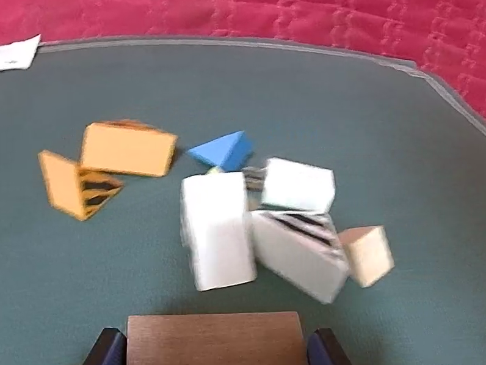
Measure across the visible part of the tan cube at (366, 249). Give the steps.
True span: about 3.3 cm
Edges: (359, 227), (377, 281)
Apparent span = sqrt((377 - 359)^2 + (281 - 227)^2) = 57 px
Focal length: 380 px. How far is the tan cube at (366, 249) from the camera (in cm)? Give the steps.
Depth = focal length * true span / apparent span = 380 * 3.3 / 57 = 22.0 cm
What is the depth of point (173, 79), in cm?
38.4
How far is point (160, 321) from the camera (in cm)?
11.6
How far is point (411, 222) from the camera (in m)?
0.251
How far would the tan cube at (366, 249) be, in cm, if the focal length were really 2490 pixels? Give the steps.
Depth = focal length * true span / apparent span = 2490 * 3.3 / 57 = 144.2 cm
